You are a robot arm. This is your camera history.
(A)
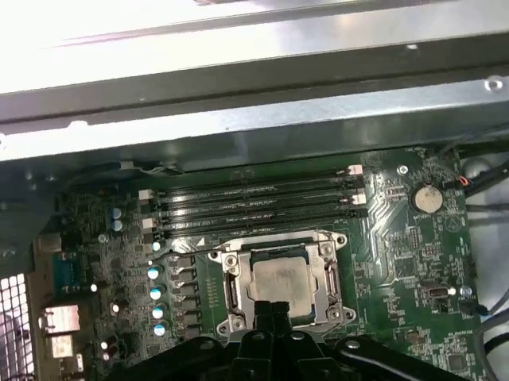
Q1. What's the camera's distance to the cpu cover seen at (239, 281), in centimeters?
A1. 22.6 centimeters.

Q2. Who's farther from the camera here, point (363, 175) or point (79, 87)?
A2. Point (363, 175).

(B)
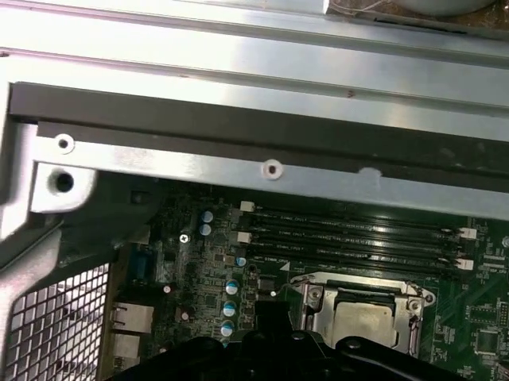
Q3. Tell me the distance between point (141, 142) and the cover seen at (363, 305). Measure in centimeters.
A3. 19.2 centimeters.

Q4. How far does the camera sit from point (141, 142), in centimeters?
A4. 7.4 centimeters.

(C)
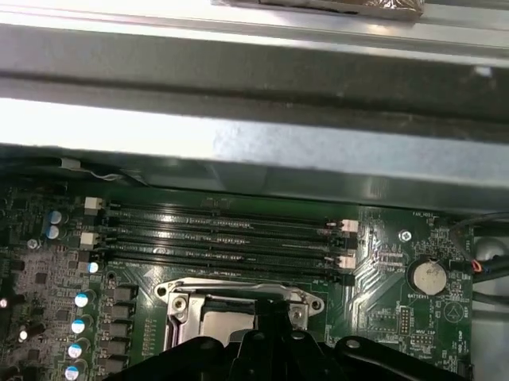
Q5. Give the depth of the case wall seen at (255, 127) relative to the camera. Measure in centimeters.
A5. 4.8 centimeters.

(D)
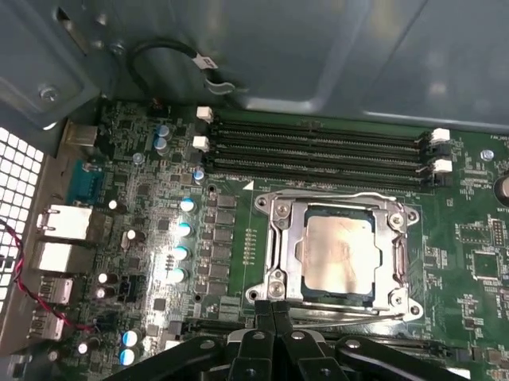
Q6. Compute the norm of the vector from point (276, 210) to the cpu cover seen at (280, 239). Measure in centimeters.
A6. 1.8 centimeters.

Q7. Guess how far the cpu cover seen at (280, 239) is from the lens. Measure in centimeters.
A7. 18.6 centimeters.

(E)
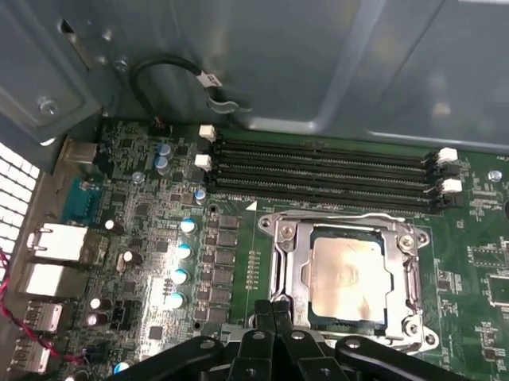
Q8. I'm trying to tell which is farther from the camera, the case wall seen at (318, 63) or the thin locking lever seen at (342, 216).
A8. The thin locking lever.

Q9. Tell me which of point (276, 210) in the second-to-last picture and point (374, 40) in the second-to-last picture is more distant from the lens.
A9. Point (276, 210) in the second-to-last picture.

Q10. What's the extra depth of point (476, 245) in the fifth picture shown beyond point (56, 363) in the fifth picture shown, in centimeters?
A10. 3.4 centimeters.

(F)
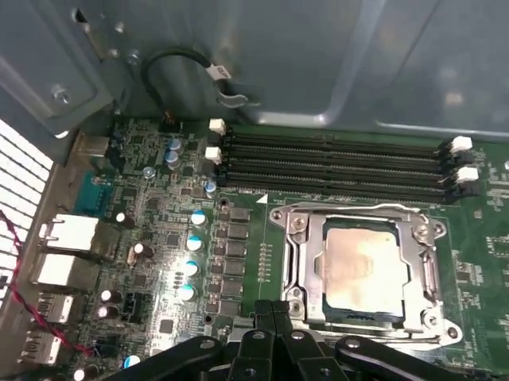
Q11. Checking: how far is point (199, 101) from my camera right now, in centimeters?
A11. 19.6 centimeters.

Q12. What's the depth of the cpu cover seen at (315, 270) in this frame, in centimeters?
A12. 16.8 centimeters.

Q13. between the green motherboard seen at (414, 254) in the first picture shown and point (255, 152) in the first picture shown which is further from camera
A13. The green motherboard seen at (414, 254) in the first picture shown.

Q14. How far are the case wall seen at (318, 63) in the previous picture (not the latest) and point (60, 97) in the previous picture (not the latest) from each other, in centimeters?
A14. 11.9 centimeters.

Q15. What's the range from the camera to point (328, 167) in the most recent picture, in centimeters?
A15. 19.5 centimeters.

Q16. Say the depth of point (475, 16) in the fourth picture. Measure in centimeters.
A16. 12.7 centimeters.

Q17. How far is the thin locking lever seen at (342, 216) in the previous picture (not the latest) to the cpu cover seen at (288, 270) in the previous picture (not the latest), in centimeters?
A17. 4.6 centimeters.

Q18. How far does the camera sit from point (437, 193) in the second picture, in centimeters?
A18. 7.4 centimeters.

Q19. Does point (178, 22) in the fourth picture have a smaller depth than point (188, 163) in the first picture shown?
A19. Yes.

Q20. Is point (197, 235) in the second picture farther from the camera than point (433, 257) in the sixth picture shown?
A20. Yes.

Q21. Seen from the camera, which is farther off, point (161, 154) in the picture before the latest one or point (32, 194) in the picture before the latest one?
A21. Point (161, 154) in the picture before the latest one.

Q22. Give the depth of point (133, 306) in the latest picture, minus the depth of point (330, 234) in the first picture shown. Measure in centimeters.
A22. -6.9 centimeters.

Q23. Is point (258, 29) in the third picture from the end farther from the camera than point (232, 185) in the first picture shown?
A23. No.

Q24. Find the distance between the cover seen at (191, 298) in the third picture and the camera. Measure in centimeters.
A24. 18.4 centimeters.

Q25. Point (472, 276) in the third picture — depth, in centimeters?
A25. 19.3 centimeters.

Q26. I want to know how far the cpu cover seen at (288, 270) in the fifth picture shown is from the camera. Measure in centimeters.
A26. 17.4 centimeters.

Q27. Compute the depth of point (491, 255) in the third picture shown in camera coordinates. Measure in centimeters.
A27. 20.7 centimeters.

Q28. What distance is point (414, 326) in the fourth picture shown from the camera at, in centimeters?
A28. 18.0 centimeters.

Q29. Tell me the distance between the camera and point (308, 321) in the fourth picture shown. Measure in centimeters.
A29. 17.6 centimeters.

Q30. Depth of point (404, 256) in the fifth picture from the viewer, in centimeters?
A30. 17.9 centimeters.

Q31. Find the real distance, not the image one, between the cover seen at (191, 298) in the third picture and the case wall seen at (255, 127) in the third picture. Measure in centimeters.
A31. 15.8 centimeters.

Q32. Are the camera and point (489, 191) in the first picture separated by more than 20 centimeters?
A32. Yes.

